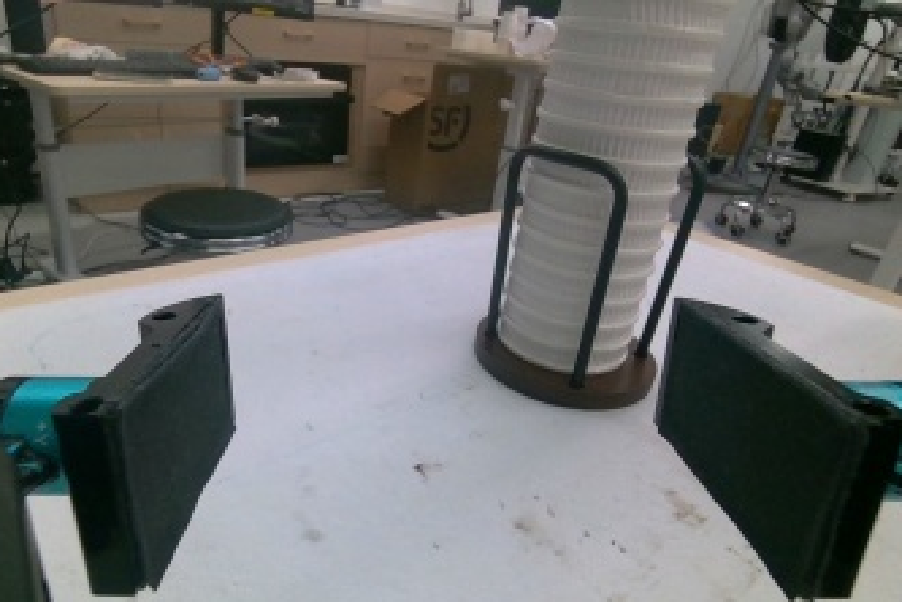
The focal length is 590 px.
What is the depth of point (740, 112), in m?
3.853
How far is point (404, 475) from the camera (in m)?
0.258
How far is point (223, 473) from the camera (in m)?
0.249
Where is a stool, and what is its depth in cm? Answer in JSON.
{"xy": [215, 221], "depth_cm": 117.2}
